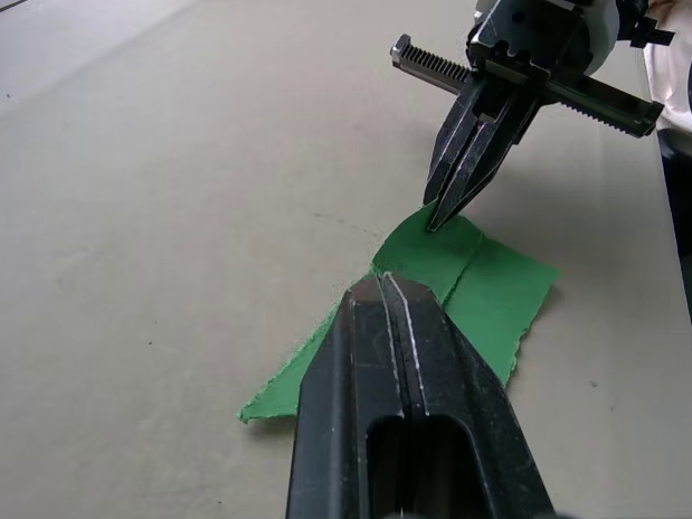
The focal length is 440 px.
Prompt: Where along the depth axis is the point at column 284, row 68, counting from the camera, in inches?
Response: 10.6in

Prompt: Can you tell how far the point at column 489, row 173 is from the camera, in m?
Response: 0.195m

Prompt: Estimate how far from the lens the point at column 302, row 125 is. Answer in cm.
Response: 24.2cm

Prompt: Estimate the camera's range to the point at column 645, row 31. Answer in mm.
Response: 200mm

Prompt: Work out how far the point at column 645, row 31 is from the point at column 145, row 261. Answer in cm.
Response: 24.2cm

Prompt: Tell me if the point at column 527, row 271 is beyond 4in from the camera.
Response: yes

